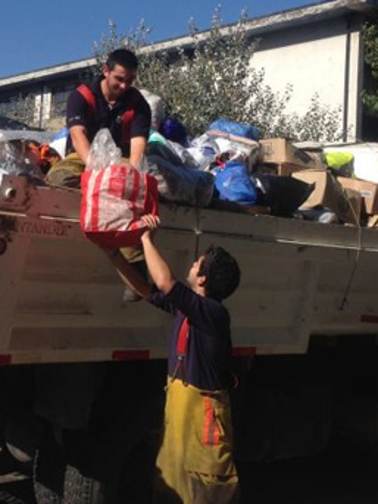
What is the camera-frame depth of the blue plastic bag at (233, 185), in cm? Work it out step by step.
Edge pixels: (214, 184), (255, 184)
True span across the view ≈ 24.5 cm
Span in pixels = 255 − 214 = 41 px
Focal length ≈ 850 px
Distance = focal length × true span / span in pixels = 850 × 24.5 / 41 = 507.9 cm
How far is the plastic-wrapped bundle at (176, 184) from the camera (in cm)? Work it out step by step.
Edge pixels: (148, 170), (214, 192)
True span across the view ≈ 35.5 cm
Span in pixels = √((214 − 148)² + (192 − 170)²) = 70 px
Distance = focal length × true span / span in pixels = 850 × 35.5 / 70 = 431.1 cm
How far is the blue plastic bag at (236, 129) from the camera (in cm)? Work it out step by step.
Edge pixels: (209, 125), (259, 136)
True span across the view ≈ 37.2 cm
Span in pixels = √((259 − 209)² + (136 − 125)²) = 51 px
Distance = focal length × true span / span in pixels = 850 × 37.2 / 51 = 620.0 cm
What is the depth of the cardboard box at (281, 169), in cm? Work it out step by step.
Edge pixels: (258, 168), (302, 169)
True span across the view ≈ 30.3 cm
Span in pixels = √((302 − 258)² + (169 − 168)²) = 44 px
Distance = focal length × true span / span in pixels = 850 × 30.3 / 44 = 585.3 cm
